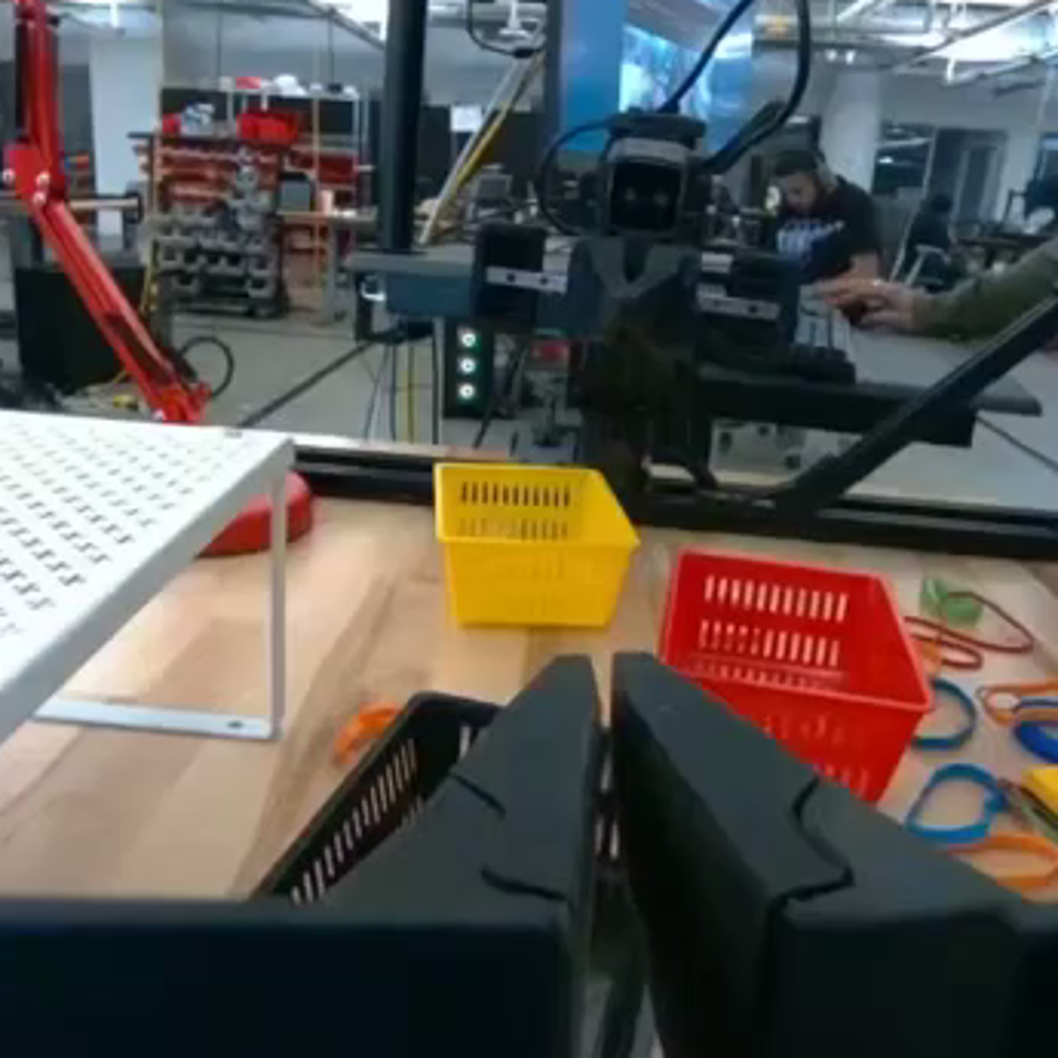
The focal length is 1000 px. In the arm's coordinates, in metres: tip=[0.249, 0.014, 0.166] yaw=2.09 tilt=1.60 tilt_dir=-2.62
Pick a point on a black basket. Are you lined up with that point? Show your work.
Black basket: at (400, 771)
Spot straight below the gripper: (570, 1052)
Error right in the image ~ -0.043 m
Error up in the image ~ 0.210 m
Image right, in the arm's axes = (cos(yaw), sin(yaw)) = (cos(2.09), sin(2.09)) = (-0.496, 0.868)
Image up, in the arm's axes = (-sin(yaw), cos(yaw)) = (-0.868, -0.496)
Move = error right * image right + error up * image up = -0.043 * (-0.496, 0.868) + 0.210 * (-0.868, -0.496) = (-0.161, -0.141) m
Goal = tip + move = (0.249, 0.014) + (-0.161, -0.141) = (0.088, -0.127) m
Length of the move = sqrt((-0.161)**2 + (-0.141)**2) = 0.214 m
Lined up (within 0.02 m)? 0.214 >= 0.02, so no
